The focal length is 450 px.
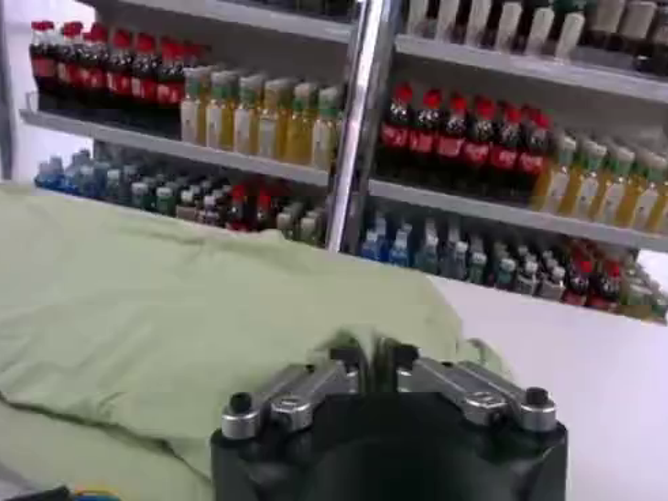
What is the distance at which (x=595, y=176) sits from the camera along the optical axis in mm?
1092

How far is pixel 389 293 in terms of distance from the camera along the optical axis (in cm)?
44.1

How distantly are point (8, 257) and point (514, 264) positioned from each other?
3.688 ft

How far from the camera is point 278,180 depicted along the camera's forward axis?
1.427m

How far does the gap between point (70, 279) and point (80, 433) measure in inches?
7.25

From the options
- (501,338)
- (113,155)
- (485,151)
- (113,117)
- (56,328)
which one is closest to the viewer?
(56,328)

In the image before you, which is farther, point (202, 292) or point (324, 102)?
point (324, 102)

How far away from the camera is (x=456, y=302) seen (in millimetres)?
453

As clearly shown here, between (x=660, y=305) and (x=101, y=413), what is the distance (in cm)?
135.1

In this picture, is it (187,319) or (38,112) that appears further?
(38,112)

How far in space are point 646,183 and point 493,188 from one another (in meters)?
0.376

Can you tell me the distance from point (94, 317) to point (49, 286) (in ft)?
0.219

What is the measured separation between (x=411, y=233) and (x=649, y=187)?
0.627 metres

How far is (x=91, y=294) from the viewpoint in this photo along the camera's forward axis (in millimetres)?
372

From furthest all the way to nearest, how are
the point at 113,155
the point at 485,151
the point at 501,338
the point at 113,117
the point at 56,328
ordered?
the point at 113,155, the point at 113,117, the point at 485,151, the point at 501,338, the point at 56,328

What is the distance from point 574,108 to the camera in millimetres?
1331

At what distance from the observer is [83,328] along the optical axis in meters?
0.327

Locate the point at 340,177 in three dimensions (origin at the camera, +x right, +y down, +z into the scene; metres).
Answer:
(0.019, -0.177, 1.104)

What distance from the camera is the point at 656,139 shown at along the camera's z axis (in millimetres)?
1336

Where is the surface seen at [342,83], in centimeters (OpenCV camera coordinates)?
(2.8, -52.0, 141.9)

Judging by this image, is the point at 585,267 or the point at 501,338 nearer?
the point at 501,338

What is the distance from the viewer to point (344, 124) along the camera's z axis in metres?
1.058

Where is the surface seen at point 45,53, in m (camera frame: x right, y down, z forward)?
(-0.769, -0.525, 1.258)
